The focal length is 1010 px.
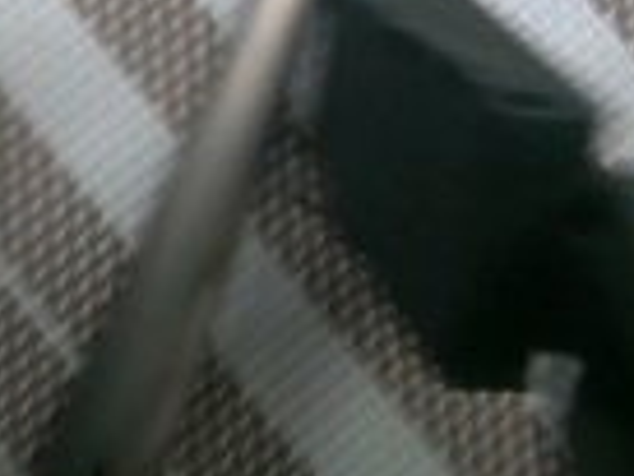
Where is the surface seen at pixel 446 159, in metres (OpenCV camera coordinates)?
(0.009, -0.006, 0.083)

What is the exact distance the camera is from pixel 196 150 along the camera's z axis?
9.7 centimetres

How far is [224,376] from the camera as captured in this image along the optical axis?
11.1cm

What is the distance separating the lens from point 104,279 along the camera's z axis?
10.7 centimetres

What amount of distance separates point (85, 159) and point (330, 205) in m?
0.026

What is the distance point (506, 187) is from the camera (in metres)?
0.079

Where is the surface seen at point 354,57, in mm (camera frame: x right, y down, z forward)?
(3, -16, 93)

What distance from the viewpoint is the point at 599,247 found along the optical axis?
81 mm

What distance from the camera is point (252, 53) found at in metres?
0.098

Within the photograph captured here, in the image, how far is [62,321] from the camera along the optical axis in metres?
0.106

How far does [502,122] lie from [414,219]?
1.4 centimetres

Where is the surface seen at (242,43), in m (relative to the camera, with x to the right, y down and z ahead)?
(-0.007, -0.019, 0.099)

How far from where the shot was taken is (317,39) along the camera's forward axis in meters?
0.099

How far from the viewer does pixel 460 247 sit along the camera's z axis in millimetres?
83
